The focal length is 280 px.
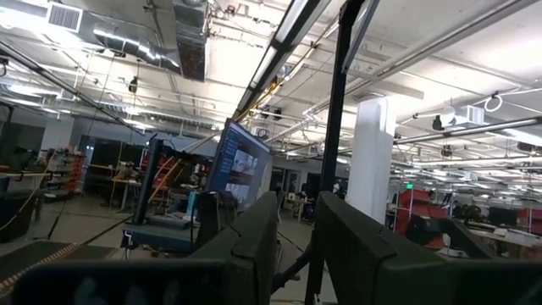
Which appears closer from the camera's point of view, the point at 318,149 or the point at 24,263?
the point at 24,263

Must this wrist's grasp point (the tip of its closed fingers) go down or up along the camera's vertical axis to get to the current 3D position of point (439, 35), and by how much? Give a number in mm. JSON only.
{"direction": "up", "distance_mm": 1203}

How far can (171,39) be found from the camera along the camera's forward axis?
3.675 metres

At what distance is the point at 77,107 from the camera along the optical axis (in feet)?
17.695

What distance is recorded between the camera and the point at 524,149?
5.204 m

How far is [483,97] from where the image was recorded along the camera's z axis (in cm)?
390.4

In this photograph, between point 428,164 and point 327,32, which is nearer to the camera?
point 327,32

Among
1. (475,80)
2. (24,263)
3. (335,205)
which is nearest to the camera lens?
(335,205)

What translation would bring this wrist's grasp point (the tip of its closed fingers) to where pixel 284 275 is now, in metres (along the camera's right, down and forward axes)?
(0.027, 0.367, 0.765)

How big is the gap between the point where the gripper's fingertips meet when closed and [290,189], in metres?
5.791

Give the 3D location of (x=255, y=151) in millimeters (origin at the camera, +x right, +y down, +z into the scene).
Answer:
(-98, -21, 1483)

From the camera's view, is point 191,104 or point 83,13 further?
point 191,104

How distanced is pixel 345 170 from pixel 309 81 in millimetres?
2108

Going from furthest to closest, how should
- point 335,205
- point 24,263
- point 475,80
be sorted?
1. point 475,80
2. point 24,263
3. point 335,205

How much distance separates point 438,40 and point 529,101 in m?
2.162

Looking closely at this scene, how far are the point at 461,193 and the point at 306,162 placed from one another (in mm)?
3205

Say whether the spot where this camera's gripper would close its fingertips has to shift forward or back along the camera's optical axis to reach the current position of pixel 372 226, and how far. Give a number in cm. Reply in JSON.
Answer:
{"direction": "back", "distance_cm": 3.5}

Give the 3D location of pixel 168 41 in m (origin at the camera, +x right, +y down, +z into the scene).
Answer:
(-1.428, -1.557, 3.726)

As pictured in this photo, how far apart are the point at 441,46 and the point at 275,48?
67.39 inches

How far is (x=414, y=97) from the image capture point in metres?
4.073

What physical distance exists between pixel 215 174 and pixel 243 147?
24.2 cm

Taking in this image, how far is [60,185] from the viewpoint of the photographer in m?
5.143

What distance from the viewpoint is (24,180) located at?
3983mm

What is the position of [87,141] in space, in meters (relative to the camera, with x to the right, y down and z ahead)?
(-3.720, -0.264, 5.443)

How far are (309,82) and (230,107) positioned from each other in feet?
6.311

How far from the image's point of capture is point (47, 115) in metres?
5.158

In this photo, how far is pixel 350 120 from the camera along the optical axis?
534.0 centimetres
